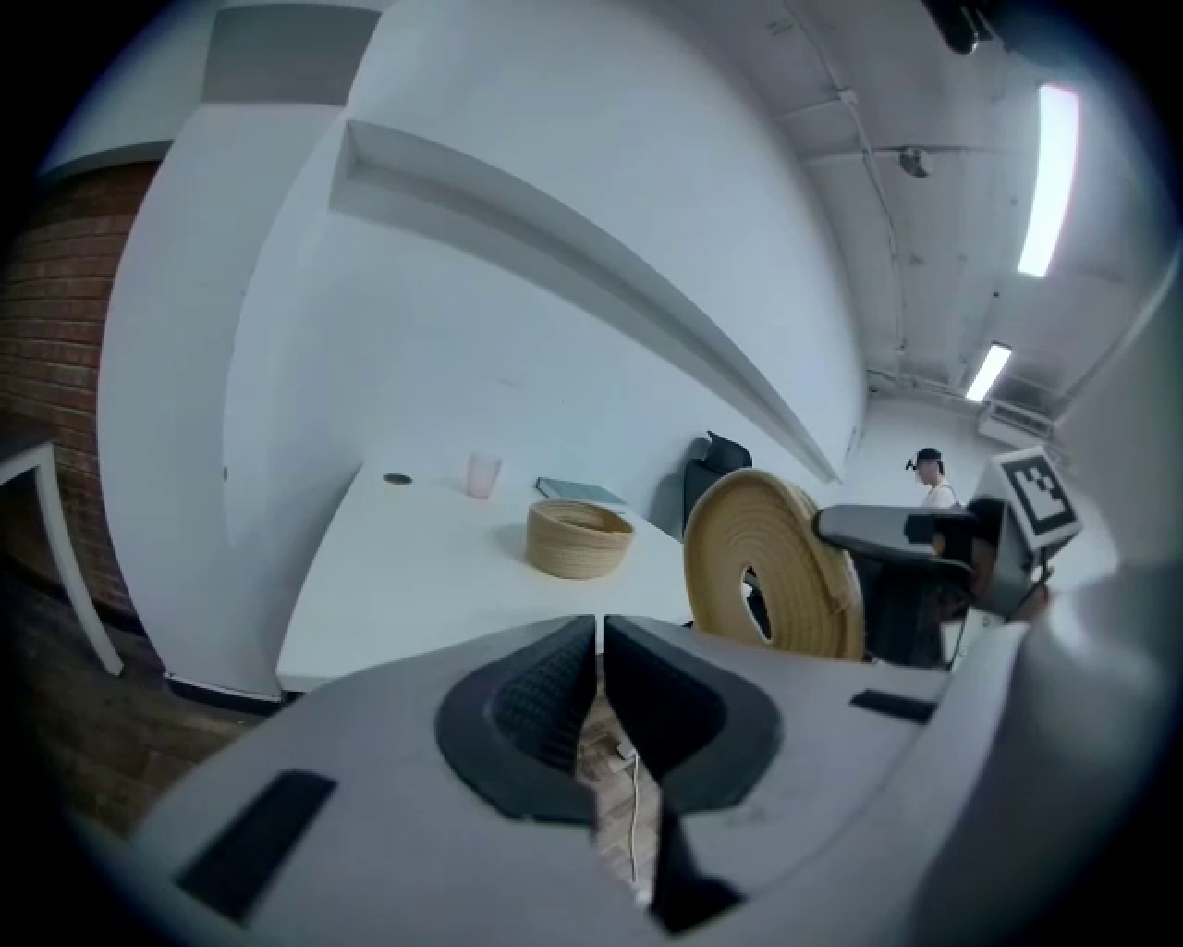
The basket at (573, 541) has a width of 17.6 cm.
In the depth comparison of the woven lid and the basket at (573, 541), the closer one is the woven lid.
